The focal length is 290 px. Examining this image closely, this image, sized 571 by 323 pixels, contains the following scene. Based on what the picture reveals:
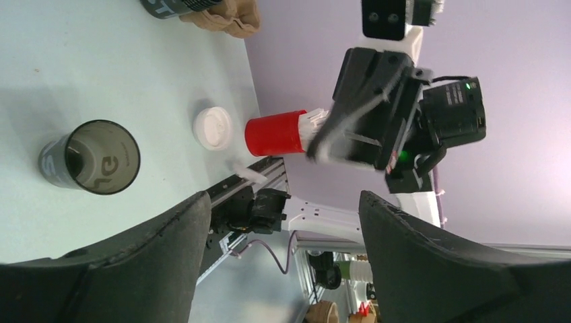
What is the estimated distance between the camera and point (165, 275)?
95 millimetres

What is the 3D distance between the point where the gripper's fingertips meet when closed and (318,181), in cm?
77.6

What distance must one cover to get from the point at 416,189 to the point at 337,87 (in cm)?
19.2

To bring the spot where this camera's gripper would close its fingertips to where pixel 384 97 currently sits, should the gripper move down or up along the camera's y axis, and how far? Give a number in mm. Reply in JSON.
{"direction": "up", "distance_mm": 71}

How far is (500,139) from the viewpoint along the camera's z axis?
2.242 feet

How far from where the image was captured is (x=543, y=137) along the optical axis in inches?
25.52

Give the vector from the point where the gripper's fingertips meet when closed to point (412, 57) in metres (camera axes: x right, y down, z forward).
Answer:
(0.113, -0.111, 0.107)

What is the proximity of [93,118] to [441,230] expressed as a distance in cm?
47.3

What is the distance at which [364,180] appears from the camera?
33.64 inches

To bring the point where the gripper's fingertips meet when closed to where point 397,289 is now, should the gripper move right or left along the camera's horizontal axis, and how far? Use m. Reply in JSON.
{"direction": "right", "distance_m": 0.039}

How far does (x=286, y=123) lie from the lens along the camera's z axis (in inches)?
28.19

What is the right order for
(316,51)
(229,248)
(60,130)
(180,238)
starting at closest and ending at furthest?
(180,238) → (60,130) → (229,248) → (316,51)

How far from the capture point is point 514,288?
0.049m

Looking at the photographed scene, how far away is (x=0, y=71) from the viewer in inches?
13.02

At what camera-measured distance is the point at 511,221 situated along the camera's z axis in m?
0.728

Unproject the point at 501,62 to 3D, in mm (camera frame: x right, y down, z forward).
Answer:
(480, -223, 641)

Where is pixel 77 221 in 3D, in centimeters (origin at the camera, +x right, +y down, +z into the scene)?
(-28.4, 7.9, 38.8)

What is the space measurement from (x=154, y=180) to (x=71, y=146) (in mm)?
143

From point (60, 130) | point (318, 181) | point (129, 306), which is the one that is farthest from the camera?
point (318, 181)

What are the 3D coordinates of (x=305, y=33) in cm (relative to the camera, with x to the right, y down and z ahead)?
(5.1, -35.9, 80.1)

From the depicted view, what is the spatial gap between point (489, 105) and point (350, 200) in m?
0.436

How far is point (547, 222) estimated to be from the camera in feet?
2.283

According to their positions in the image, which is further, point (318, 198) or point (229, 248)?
point (318, 198)

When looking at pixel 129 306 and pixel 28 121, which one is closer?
pixel 129 306

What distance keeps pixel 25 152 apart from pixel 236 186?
1.355ft

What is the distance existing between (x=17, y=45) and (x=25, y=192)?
0.178 meters

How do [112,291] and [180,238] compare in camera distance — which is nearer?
[112,291]
